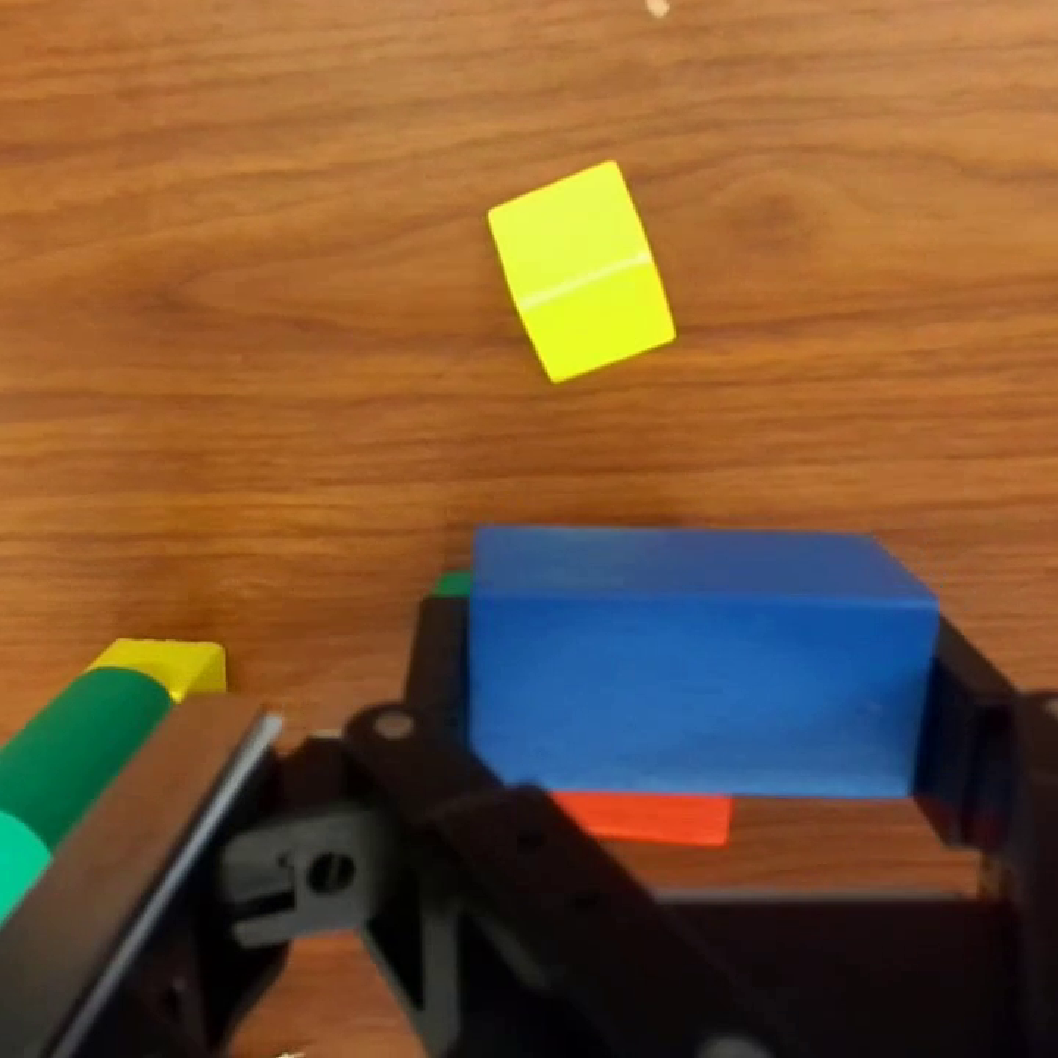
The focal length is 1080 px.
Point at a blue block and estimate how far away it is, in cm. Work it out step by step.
Position in the image: (698, 689)
Endpoints: (468, 657), (931, 668)
Apparent size = √((931 - 468)² + (668 - 657)²) = 463 px
Real size ≈ 6.2 cm
Depth = focal length · real size / apparent size = 1080 · 6.2 / 463 = 14.5 cm
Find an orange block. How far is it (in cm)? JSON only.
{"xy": [650, 819], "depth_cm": 22.4}
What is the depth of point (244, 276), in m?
0.247
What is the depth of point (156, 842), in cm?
9.9
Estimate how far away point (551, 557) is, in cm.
15.4
